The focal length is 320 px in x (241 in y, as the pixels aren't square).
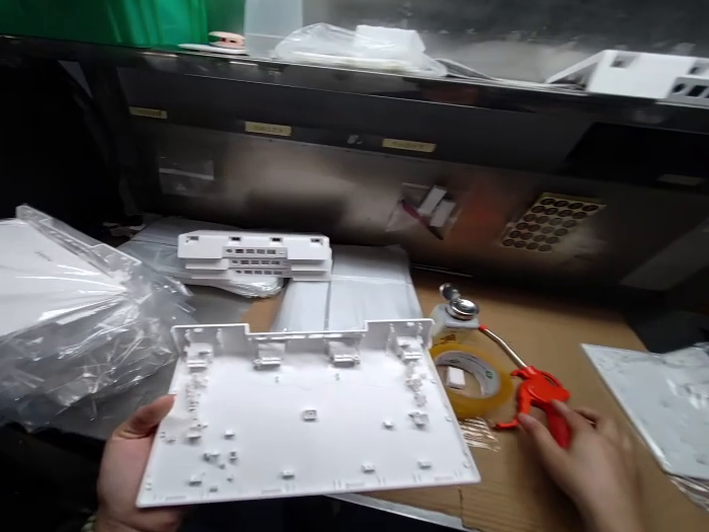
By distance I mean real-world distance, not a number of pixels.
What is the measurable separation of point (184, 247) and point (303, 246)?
0.180 meters

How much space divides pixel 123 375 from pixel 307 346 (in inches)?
9.45

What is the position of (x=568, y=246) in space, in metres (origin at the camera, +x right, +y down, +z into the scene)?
(0.381, -0.043, 0.625)

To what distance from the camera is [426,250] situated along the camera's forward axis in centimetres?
67.2

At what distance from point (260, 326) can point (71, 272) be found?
26.6cm

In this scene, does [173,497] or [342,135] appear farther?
[342,135]

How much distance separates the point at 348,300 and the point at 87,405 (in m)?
0.368

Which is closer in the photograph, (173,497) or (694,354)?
(173,497)

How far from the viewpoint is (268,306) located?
1.676 feet

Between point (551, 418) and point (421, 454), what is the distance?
0.281 metres

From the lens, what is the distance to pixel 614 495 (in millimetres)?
281

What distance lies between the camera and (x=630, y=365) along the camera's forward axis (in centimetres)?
52.3

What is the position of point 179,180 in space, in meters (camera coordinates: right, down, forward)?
(-0.337, -0.218, 0.595)

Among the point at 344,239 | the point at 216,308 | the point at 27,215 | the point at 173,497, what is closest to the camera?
the point at 173,497

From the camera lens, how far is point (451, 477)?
0.214 meters

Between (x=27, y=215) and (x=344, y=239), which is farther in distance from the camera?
(x=344, y=239)

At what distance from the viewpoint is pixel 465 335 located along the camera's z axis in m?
0.469

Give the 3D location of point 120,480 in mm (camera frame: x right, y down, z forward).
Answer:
(-155, 187, 178)

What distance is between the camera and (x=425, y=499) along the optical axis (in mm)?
302

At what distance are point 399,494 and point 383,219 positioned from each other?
1.792ft

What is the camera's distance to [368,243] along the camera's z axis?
0.667 metres

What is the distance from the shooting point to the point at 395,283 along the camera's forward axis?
22.03 inches

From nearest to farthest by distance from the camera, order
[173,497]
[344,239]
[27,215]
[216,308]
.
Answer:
[173,497]
[27,215]
[216,308]
[344,239]
